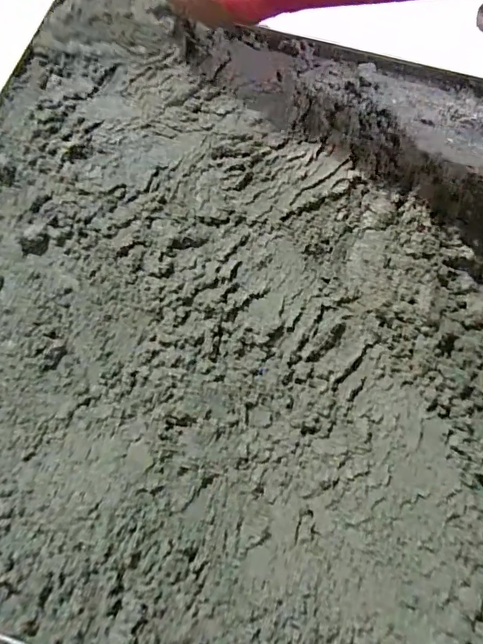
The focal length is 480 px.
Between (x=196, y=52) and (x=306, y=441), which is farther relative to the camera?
(x=196, y=52)

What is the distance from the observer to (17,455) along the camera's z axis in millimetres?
490

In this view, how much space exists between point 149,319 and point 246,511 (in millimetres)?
184

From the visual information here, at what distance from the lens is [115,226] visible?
49.2cm

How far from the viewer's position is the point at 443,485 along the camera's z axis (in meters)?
0.415

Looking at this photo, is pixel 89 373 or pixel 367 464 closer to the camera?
pixel 367 464

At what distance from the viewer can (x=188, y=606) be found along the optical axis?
17.97 inches

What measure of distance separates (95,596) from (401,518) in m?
0.252

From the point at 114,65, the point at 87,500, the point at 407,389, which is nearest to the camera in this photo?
the point at 407,389

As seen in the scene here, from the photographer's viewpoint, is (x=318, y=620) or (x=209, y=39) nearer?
(x=318, y=620)

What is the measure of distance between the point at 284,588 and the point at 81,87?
1.728ft

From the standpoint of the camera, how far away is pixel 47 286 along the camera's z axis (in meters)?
0.503

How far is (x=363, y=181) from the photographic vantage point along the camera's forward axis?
45.7cm

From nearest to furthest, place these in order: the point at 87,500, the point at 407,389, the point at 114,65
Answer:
1. the point at 407,389
2. the point at 87,500
3. the point at 114,65

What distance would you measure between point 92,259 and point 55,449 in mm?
168

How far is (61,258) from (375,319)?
0.313 meters

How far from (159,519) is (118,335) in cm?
15.8

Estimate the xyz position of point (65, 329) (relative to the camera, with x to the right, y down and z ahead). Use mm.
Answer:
(-160, -5, 495)

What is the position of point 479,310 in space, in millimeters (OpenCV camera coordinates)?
(223, -14, 425)

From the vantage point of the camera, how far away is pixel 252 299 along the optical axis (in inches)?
18.04

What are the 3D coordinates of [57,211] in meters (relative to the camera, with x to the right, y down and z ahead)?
(-0.182, -0.120, 0.500)

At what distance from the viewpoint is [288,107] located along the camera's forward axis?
484 mm

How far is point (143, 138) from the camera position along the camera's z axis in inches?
19.67
